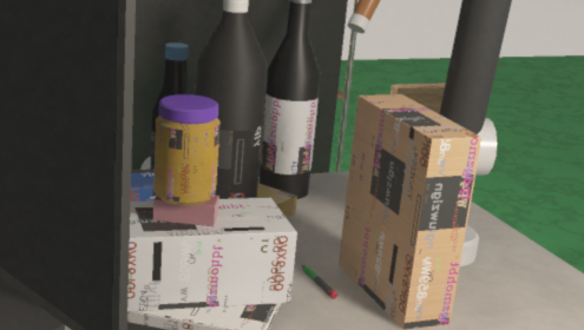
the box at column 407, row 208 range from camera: 98.7 cm
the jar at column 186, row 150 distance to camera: 91.9 cm
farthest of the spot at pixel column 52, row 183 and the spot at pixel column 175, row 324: the spot at pixel column 175, row 324
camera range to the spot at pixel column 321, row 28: 176.9 cm
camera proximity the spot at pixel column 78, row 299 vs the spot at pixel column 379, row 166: the spot at pixel column 78, row 299
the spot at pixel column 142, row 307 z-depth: 94.3 cm
